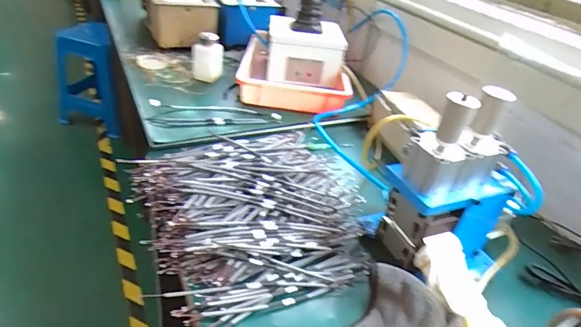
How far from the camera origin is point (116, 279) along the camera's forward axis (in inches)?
61.89

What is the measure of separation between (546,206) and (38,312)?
1.846 m

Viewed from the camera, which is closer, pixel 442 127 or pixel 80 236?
pixel 442 127

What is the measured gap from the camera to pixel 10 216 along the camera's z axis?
159.6cm

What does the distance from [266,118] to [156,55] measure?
0.399 m

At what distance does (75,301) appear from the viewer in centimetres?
159.1

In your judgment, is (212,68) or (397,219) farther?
(212,68)

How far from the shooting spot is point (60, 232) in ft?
5.271

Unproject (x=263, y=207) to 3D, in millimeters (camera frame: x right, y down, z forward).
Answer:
(-37, 60, 516)

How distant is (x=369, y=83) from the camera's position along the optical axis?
101.5 cm

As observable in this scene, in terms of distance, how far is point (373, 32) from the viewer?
0.970m

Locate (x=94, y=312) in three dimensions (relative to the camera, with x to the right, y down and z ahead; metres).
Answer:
(-0.824, 0.628, 1.591)

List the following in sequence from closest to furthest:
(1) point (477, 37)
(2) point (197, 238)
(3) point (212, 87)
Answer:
(2) point (197, 238)
(1) point (477, 37)
(3) point (212, 87)

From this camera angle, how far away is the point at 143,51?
0.983 metres

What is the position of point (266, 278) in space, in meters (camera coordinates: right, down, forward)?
(-0.031, 0.148, 0.486)

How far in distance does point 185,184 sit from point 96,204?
128.6 centimetres

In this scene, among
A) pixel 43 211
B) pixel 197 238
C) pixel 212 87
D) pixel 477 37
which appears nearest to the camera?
pixel 197 238

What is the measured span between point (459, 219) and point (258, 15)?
81.5 cm

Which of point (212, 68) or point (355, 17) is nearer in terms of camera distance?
point (212, 68)

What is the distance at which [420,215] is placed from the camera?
458 millimetres

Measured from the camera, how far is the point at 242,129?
74.8 cm

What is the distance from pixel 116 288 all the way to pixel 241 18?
1.216 meters

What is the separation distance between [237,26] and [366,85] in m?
0.393
